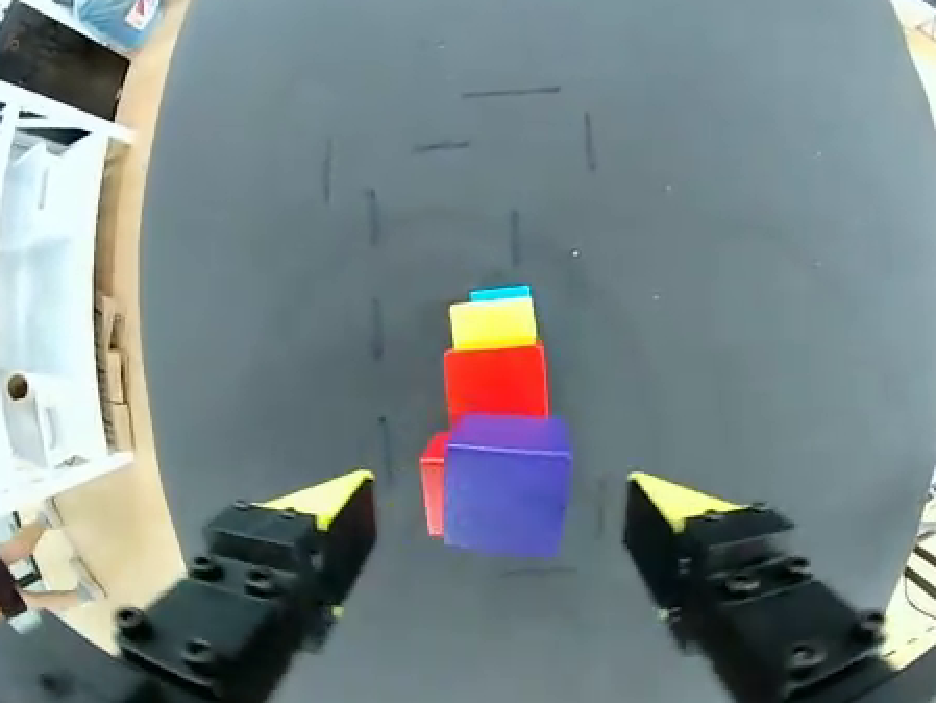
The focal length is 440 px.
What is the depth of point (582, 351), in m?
0.25
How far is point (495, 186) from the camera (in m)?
0.25
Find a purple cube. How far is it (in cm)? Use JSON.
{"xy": [507, 464], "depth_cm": 9.5}
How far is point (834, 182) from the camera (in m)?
0.23
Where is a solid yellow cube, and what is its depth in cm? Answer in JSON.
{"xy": [488, 322], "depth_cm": 16.0}
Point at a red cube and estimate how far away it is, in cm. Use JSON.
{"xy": [488, 380], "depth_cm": 13.1}
